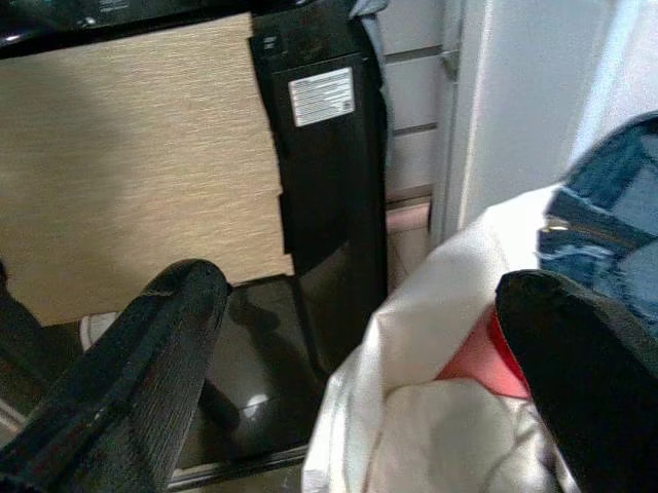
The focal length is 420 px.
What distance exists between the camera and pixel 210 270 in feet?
0.31

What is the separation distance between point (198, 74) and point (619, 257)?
1.209 feet

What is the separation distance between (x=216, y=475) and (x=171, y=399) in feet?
3.00

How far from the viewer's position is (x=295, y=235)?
0.52 meters

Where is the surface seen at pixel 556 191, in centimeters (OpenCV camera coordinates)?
(14.9, -3.3, 26.9)

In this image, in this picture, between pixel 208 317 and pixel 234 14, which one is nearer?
pixel 208 317

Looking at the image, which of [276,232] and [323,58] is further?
[276,232]

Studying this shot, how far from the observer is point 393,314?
22.3 cm

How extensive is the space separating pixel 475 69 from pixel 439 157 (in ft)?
0.39

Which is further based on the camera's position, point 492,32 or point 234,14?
point 234,14

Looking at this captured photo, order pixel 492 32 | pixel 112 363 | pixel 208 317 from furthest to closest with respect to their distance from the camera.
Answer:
1. pixel 492 32
2. pixel 208 317
3. pixel 112 363

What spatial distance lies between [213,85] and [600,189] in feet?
1.09

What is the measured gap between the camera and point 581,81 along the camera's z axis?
246 mm

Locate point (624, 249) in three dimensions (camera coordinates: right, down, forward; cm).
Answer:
(18.5, 0.4, 25.8)

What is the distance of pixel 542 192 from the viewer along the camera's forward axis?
0.903 ft

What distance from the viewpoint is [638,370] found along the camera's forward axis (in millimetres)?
62

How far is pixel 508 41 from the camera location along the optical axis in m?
0.30

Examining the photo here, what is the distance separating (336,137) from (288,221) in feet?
0.38

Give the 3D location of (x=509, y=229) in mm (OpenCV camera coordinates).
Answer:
(119, -8, 272)

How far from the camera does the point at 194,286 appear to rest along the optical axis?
84 millimetres

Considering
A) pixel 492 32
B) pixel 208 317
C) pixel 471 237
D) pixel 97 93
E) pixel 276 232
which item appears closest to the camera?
pixel 208 317

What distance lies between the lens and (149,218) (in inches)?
17.77

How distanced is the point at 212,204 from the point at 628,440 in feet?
1.44
